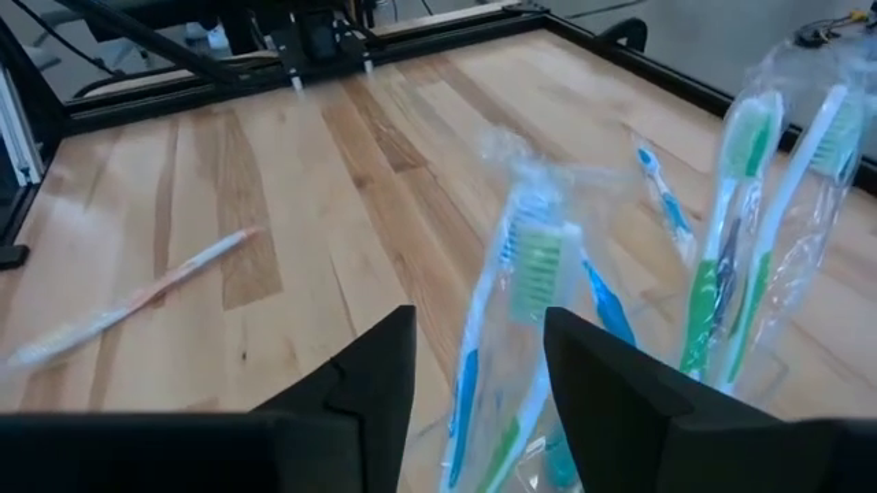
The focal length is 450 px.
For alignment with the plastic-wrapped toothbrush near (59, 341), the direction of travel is left.
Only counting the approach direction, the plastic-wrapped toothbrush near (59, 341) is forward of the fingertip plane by 185mm.
